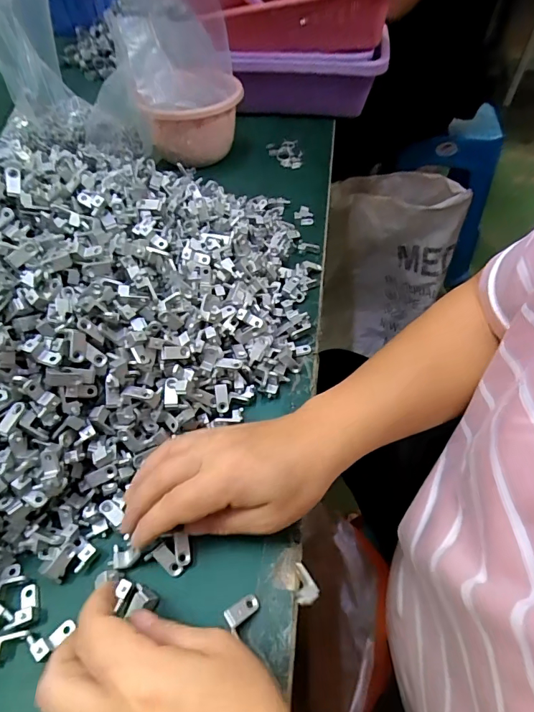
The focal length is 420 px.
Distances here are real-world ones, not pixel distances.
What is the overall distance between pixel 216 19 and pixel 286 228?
30.9 cm

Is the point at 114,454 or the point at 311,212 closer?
the point at 114,454

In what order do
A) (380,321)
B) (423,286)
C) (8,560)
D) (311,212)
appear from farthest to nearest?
(380,321)
(423,286)
(311,212)
(8,560)

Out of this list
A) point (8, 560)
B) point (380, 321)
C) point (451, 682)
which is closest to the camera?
point (451, 682)

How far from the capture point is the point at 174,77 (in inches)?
22.47

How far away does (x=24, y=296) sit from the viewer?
0.956 ft

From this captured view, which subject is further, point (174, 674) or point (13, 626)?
point (13, 626)

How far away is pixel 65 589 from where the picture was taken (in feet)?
0.895

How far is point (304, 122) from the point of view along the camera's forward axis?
673 millimetres

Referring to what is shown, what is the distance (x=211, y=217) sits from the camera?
1.330 ft

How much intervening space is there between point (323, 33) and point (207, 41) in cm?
16.5

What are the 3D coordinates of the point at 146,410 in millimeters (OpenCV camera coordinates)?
(-91, 42, 319)

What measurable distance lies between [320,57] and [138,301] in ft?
1.536

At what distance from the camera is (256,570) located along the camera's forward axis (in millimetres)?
277

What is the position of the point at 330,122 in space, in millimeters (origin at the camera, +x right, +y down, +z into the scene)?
(99, -365, 657)

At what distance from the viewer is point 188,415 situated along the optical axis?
1.052ft

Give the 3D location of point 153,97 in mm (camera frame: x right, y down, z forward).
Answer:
(-143, -326, 530)

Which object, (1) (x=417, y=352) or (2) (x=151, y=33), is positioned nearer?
(1) (x=417, y=352)

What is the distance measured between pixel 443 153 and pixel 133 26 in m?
0.832

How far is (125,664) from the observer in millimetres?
182

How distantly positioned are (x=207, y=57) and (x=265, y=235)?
0.402m

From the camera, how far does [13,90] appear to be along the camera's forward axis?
0.568 meters

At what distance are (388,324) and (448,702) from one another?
3.161 ft
